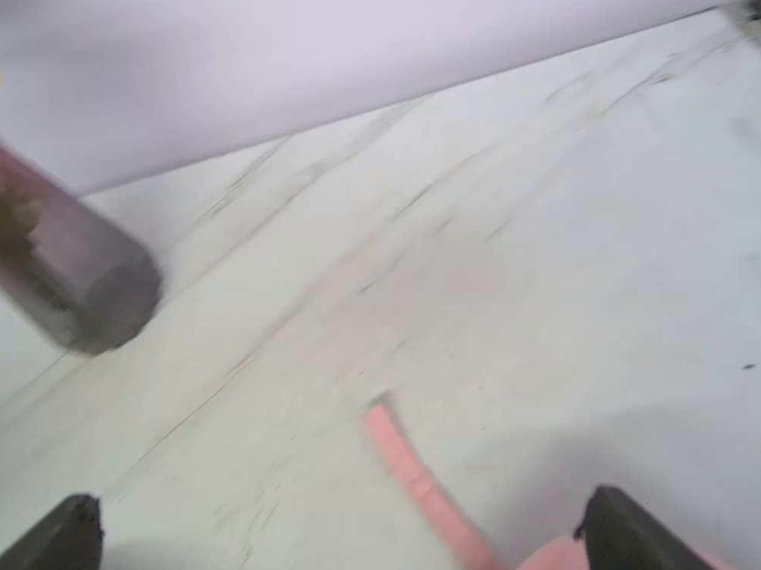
Operator: What's the horizontal offset of the pink strap from the tool tip in this view?
(A) left: 6.6 cm
(B) right: 6.6 cm
Robot: B
Operator: In the approach direction, what's the distance between the fingertips and the pink strap?
(A) 9.3 cm
(B) 20.9 cm
(C) 13.9 cm
(D) 31.4 cm
Robot: C
Operator: I want to point straight at the pink strap. In my camera view, up or down?
(A) up
(B) down
Robot: B
